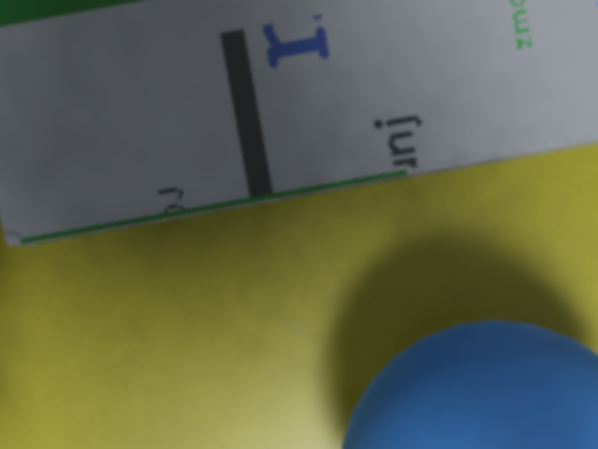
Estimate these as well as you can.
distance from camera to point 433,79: 6.6 inches.
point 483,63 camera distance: 6.6 inches.
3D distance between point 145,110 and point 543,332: 3.3 inches.
